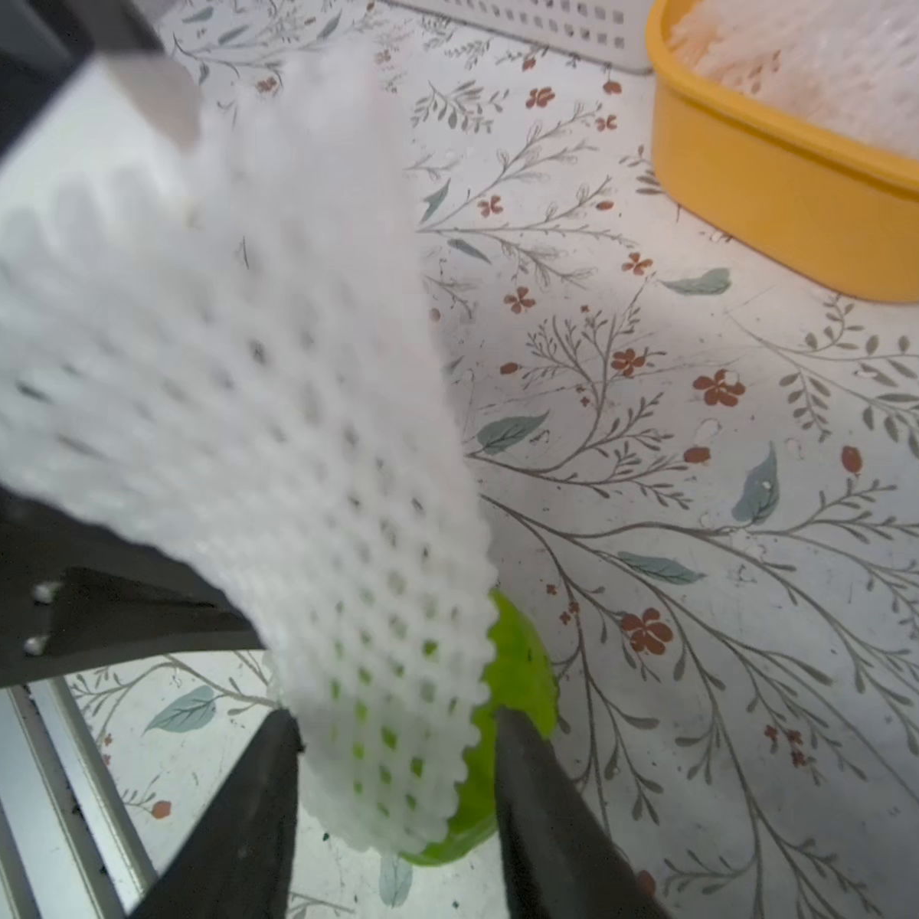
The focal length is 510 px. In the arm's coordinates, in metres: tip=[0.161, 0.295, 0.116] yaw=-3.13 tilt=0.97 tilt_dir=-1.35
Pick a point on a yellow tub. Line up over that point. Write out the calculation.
Yellow tub: pixel (889, 227)
Going straight down, the gripper lands at: (483, 740)
Offset right in the picture ≈ 0.153 m
Offset up in the picture ≈ 0.143 m
Picture right, in the arm's axes = (cos(yaw), sin(yaw)) = (cos(-3.13), sin(-3.13)) = (-1.000, -0.012)
Picture up, in the arm's axes = (-sin(yaw), cos(yaw)) = (0.012, -1.000)
Move = offset right × picture right + offset up × picture up = 0.153 × (-1.000, -0.012) + 0.143 × (0.012, -1.000) = (-0.151, -0.145) m
New position = tip + move = (0.161, 0.295) + (-0.151, -0.145) = (0.010, 0.150) m
Distance to move = √((-0.151)² + (-0.145)²) = 0.209 m
Already lined up (within 0.02 m)? 0.209 ≥ 0.02, so no
